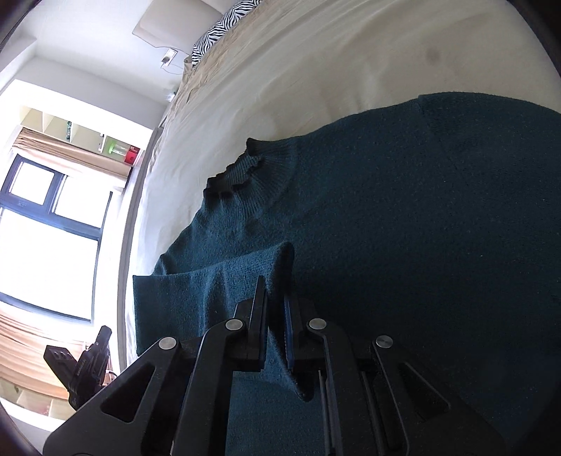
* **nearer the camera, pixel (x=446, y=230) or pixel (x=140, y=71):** Pixel (x=446, y=230).
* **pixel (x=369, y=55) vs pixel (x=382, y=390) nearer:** Pixel (x=382, y=390).
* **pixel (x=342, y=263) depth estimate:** 5.4 in.
